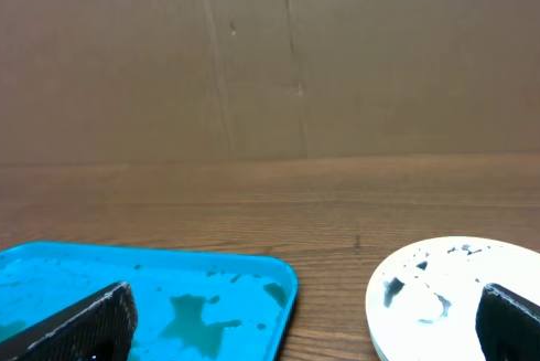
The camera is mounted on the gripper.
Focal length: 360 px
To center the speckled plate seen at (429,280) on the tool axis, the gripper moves 113 millimetres right and 155 millimetres down.
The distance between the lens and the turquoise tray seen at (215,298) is 355 millimetres.
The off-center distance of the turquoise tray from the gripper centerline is 90 millimetres left.
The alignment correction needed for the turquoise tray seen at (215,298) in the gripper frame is 90 millimetres left and 192 millimetres down.
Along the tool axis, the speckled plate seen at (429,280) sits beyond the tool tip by 183 millimetres.
